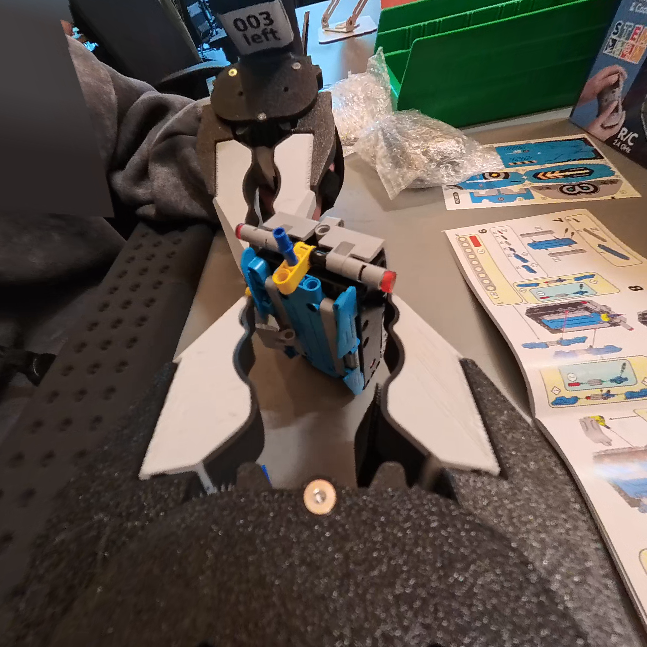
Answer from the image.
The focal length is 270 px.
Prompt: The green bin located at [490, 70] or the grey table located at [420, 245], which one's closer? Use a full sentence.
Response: Of the green bin located at [490, 70] and the grey table located at [420, 245], the one nearer the lens is the grey table.

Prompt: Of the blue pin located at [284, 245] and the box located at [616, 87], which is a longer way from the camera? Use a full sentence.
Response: Looking at the blue pin located at [284, 245] and the box located at [616, 87], the one further back is the box.

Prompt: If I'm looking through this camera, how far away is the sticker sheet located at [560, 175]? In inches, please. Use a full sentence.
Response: In this image, the depth of the sticker sheet located at [560, 175] is roughly 11.4 in.

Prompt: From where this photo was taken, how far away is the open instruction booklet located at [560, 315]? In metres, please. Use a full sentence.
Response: The z-distance from the camera to the open instruction booklet located at [560, 315] is 0.186 m.

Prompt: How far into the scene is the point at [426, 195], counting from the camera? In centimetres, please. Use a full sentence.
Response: The point at [426, 195] has a depth from the camera of 30.7 cm.

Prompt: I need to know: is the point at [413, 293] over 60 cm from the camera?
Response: no

